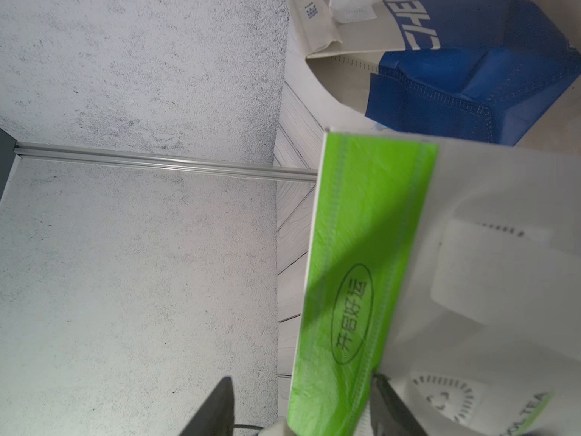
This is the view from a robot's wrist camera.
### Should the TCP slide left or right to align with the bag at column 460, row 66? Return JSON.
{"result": "right"}

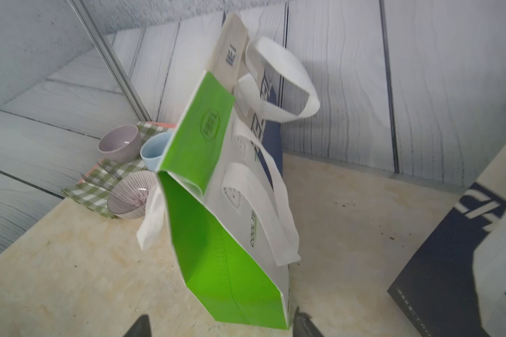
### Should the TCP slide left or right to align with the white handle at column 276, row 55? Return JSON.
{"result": "right"}

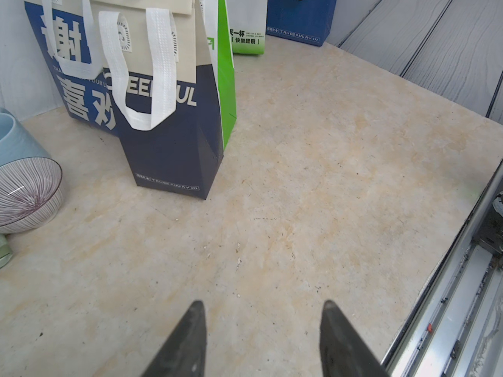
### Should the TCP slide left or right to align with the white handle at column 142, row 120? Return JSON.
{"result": "left"}

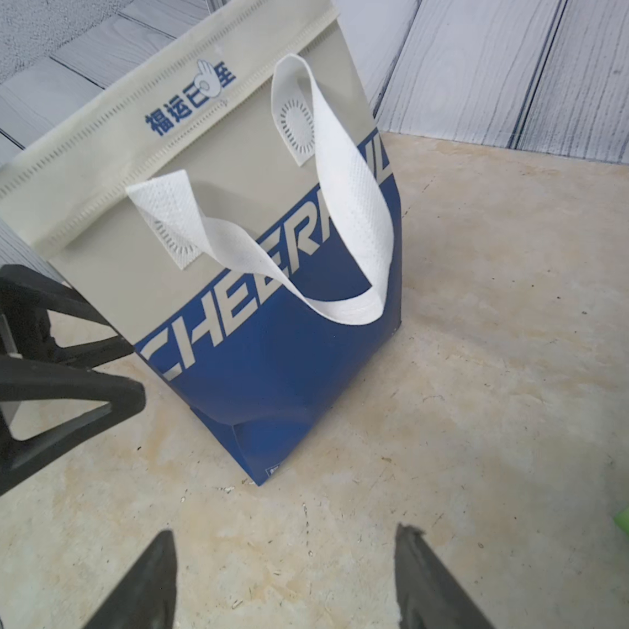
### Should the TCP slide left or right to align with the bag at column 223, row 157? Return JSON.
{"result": "left"}

